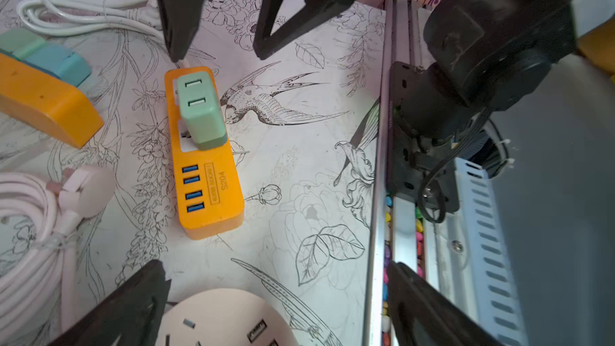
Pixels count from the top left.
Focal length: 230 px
need to line up on the mint green plug at x=198, y=99, how much each way Left by 0.058 metres, then up by 0.038 metres.
How far away along the pointing direction is the orange power strip at x=209, y=194 from the gripper fingertips? 0.083 metres.
Looking at the image, is the orange power strip at x=209, y=194 situated on the gripper's left or right? Left.
What's the remaining forward stroke to the mint green plug at x=198, y=99? 0.102 metres.
